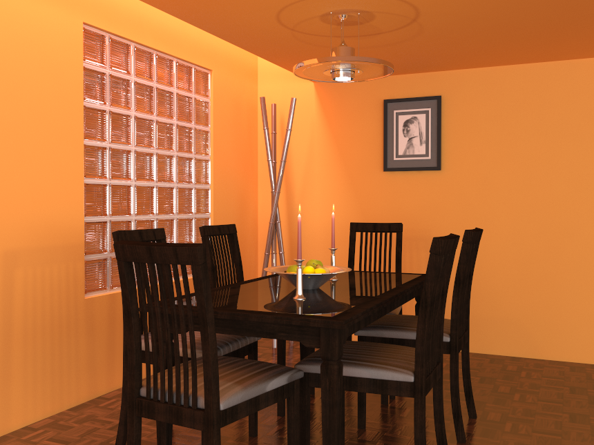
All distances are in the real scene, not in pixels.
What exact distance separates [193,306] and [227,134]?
7.03 feet

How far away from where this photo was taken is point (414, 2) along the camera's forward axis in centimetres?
247

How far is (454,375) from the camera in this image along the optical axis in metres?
2.32

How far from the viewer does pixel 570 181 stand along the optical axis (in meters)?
3.46

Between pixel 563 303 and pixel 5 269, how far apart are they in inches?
114

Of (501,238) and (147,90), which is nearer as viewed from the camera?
(147,90)

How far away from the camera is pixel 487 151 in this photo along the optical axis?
364cm

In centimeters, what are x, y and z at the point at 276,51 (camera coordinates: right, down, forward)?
(-11, -91, 326)

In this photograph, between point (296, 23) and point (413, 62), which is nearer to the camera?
point (296, 23)

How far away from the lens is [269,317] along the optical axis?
177 centimetres

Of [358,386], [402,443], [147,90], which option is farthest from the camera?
[147,90]

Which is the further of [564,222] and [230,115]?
[230,115]

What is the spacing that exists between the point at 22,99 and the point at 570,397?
108 inches

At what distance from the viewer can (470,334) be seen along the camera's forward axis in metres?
3.71

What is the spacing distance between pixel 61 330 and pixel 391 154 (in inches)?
87.0

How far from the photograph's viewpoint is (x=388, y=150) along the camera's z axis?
3.87m

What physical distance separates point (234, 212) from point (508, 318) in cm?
181

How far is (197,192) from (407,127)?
1.36 m

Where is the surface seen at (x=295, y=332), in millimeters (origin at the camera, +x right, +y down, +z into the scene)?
(-5, 321, 1781)

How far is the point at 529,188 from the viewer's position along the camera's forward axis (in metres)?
3.55

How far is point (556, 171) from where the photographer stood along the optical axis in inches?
137

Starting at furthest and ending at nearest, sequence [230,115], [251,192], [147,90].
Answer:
[251,192] > [230,115] > [147,90]

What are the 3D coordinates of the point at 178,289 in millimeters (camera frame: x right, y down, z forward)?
(-298, 168, 1541)
